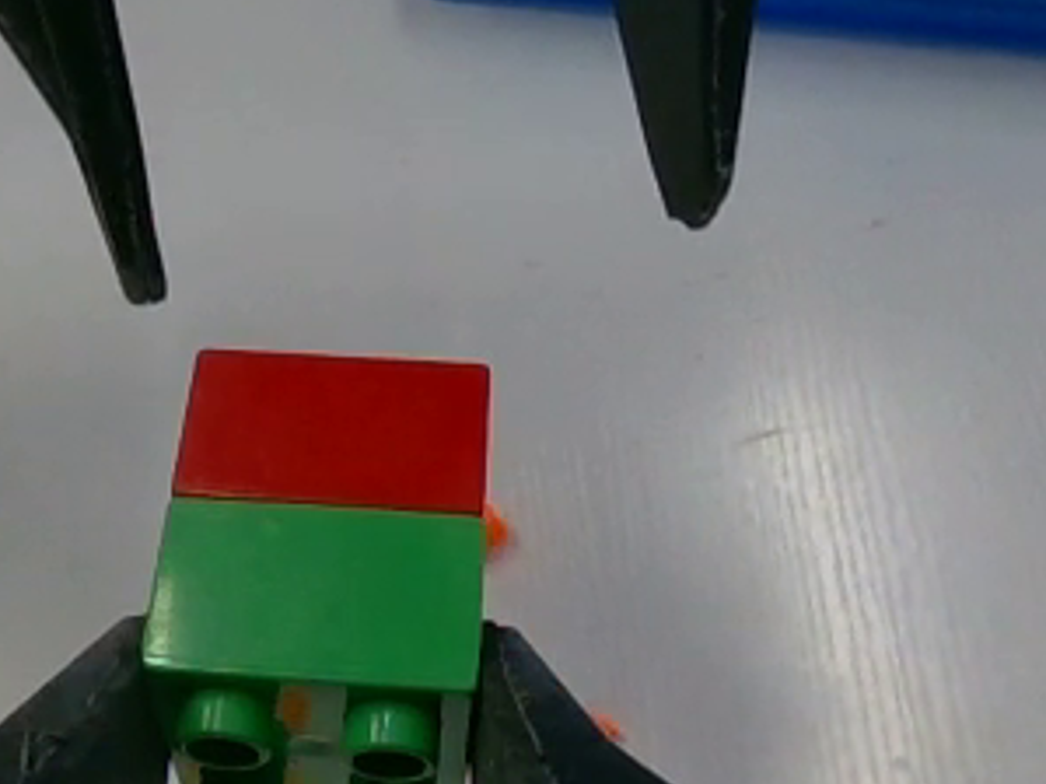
Locate the green brick and estimate the distance from the camera (m). Answer: (313, 589), 0.13 m
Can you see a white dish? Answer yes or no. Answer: no
If you measured the red brick with a tape, what would you get along its longest side (m)? Answer: I'd say 0.03 m.
